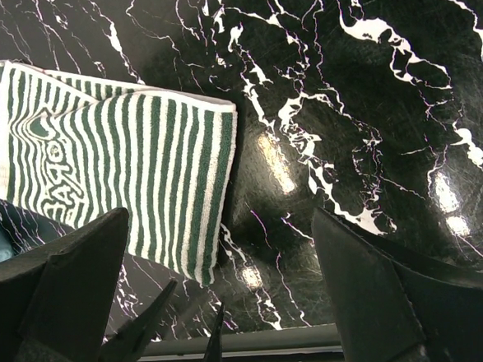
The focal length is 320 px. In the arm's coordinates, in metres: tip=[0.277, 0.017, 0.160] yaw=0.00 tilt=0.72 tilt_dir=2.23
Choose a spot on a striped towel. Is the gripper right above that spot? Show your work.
Striped towel: pixel (89, 146)
Spot straight below the gripper: (304, 147)
Offset right in the image ≈ -0.234 m
Offset up in the image ≈ -0.017 m
Image right, in the arm's axes = (cos(yaw), sin(yaw)) = (cos(0.00), sin(0.00)) = (1.000, 0.000)
Image up, in the arm's axes = (-sin(yaw), cos(yaw)) = (0.000, 1.000)
Move = offset right × image right + offset up × image up = -0.234 × (1.000, 0.000) + (-0.017) × (0.000, 1.000) = (-0.234, -0.017) m
Goal = tip + move = (0.277, 0.017) + (-0.234, -0.017) = (0.043, 0.000) m
Distance to move = √((-0.234)² + (-0.017)²) = 0.235 m
Lined up (within 0.02 m)? 0.235 ≥ 0.02, so no
